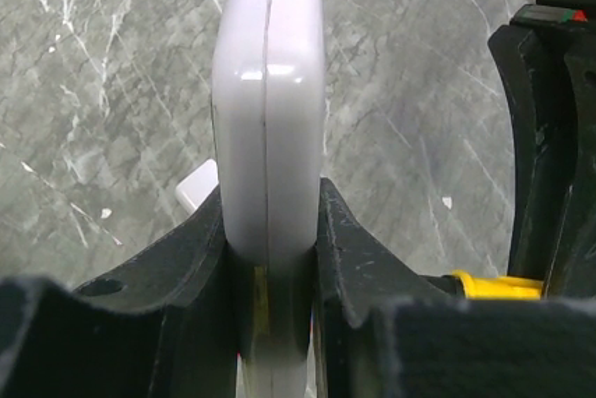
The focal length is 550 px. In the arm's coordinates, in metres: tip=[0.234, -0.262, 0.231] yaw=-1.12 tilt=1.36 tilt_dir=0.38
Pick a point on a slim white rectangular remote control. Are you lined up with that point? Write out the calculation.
Slim white rectangular remote control: at (268, 95)
Going straight down, the gripper lands at: (197, 306)
Gap right in the image ≈ -0.020 m, ignoring height (the point only appears right of the landing spot because of the viewpoint)
Gap up in the image ≈ -0.015 m, ignoring height (the point only appears above the landing spot because of the viewpoint)
Image right, in the arm's axes = (cos(yaw), sin(yaw)) = (cos(-1.12), sin(-1.12)) = (0.436, -0.900)
Image up, in the arm's axes = (-sin(yaw), cos(yaw)) = (0.900, 0.436)
Move = gap right × image right + gap up × image up = -0.020 × (0.436, -0.900) + (-0.015) × (0.900, 0.436) = (-0.022, 0.011) m
New position = tip + move = (0.234, -0.262) + (-0.022, 0.011) = (0.212, -0.251) m
Distance to move = √((-0.022)² + 0.011²) = 0.025 m
Lined up (within 0.02 m)? 0.025 ≥ 0.02, so no
